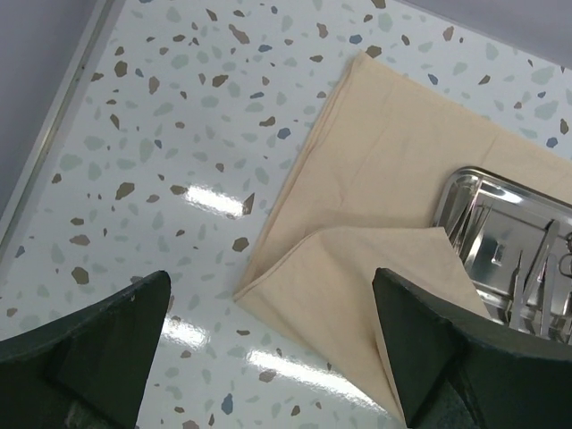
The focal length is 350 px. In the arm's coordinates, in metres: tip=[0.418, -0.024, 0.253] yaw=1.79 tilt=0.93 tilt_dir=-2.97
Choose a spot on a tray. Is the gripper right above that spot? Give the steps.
Tray: pixel (511, 216)
Going straight down, the gripper lands at: (267, 258)
Offset right in the picture ≈ 0.286 m
Offset up in the picture ≈ 0.048 m
Picture right, in the arm's axes = (cos(yaw), sin(yaw)) = (cos(1.79), sin(1.79)) = (-0.217, 0.976)
Picture up, in the arm's axes = (-sin(yaw), cos(yaw)) = (-0.976, -0.217)
Move = offset right × picture right + offset up × picture up = 0.286 × (-0.217, 0.976) + 0.048 × (-0.976, -0.217) = (-0.109, 0.269) m
Goal = tip + move = (0.418, -0.024) + (-0.109, 0.269) = (0.309, 0.245) m
Length of the move = √((-0.109)² + 0.269²) = 0.290 m
Lined up (within 0.02 m)? 0.290 ≥ 0.02, so no
